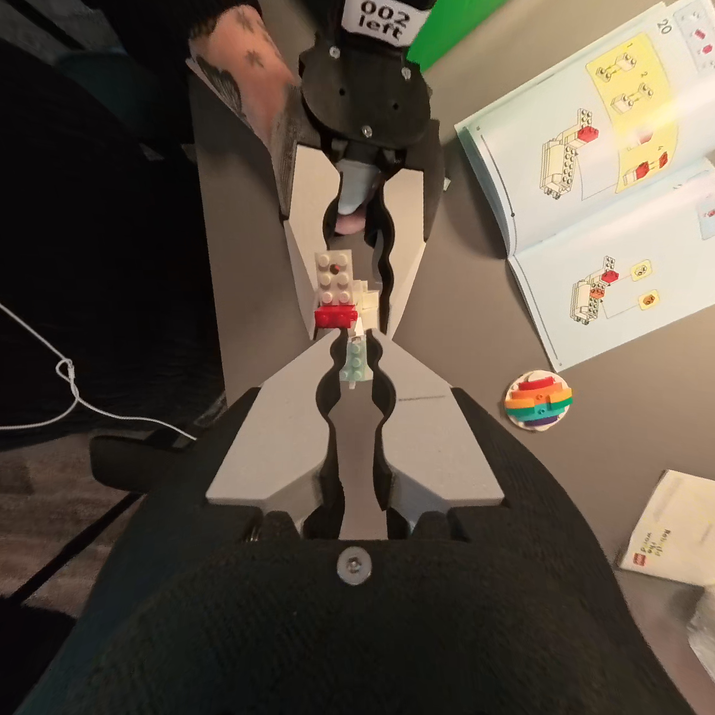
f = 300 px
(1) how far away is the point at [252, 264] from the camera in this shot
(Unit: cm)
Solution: 29.9cm
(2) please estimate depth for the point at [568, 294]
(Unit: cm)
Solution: 28.2cm
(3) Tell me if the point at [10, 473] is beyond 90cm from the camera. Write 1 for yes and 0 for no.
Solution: 1
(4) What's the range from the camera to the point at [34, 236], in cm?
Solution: 21.5cm
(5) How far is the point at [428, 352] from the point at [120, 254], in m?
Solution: 0.301m
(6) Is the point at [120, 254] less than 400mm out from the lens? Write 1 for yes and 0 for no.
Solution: 1
